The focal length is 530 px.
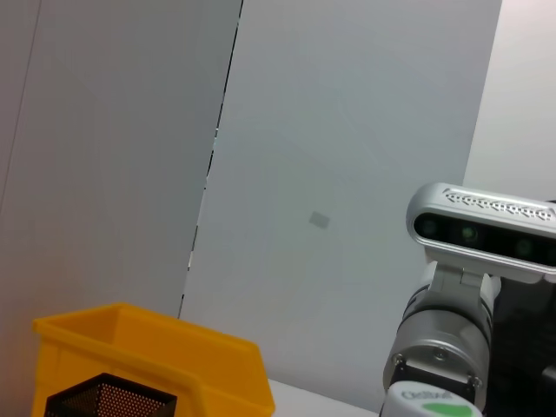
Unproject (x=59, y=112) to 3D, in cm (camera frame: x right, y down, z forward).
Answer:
(-21.5, -10.0, 54.2)

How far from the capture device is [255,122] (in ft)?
2.82

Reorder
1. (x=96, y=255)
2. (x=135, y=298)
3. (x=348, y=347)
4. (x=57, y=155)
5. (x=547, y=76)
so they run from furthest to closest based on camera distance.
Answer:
(x=547, y=76)
(x=348, y=347)
(x=135, y=298)
(x=96, y=255)
(x=57, y=155)

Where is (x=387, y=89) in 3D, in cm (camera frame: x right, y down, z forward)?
(17.8, -18.8, 82.1)

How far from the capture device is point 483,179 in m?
2.27

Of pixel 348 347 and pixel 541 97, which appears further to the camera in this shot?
pixel 541 97

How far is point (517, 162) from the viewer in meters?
2.20

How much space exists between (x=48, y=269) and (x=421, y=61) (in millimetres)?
601

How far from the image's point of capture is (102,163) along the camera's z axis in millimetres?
621

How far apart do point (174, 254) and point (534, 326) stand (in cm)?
174.4

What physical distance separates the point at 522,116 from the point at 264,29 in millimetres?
1377

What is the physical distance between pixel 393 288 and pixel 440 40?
0.39 m

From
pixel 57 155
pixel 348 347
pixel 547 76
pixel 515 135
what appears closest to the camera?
pixel 57 155

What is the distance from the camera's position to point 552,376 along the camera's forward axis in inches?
61.08

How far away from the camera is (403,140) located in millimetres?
814

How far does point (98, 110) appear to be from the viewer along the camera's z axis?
0.60m

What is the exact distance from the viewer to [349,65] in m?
0.83

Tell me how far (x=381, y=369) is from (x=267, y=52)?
0.53 metres

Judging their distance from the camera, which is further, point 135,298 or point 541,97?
point 541,97

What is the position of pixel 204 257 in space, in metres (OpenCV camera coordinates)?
(-0.111, 0.078, 0.872)

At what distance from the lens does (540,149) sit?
216.4 centimetres

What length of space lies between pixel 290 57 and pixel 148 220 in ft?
1.14

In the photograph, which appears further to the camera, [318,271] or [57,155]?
[318,271]
